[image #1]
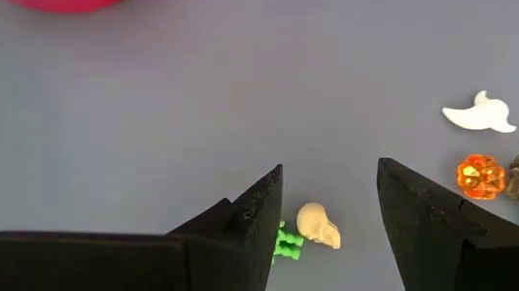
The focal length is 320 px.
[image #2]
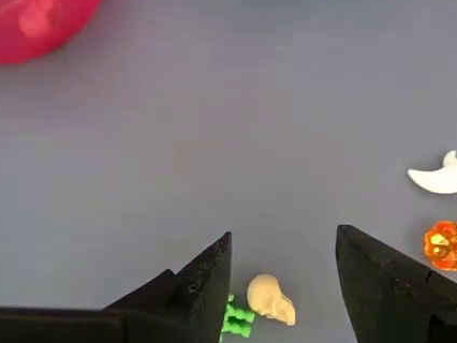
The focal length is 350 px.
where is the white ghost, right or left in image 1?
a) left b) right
b)
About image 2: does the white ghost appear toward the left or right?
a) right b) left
a)
